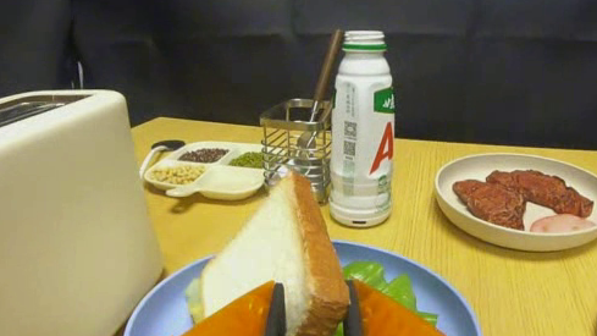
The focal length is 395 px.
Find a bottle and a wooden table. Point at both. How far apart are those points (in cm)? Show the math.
Bottle: pixel (361, 127), depth ≈ 34.9 cm
Wooden table: pixel (555, 296), depth ≈ 24.0 cm
Difference in the image plane ≈ 21.4 cm
Depth difference = 34.9 - 24.0 = 10.9 cm
Total distance = sqrt(difference in the image plane^2 + depth difference^2) = sqrt(21.4^2 + 10.9^2) = 24.0 cm
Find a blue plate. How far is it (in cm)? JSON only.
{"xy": [439, 308], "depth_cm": 22.1}
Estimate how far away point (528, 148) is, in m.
0.575
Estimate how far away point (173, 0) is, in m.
0.720
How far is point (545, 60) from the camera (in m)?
0.593
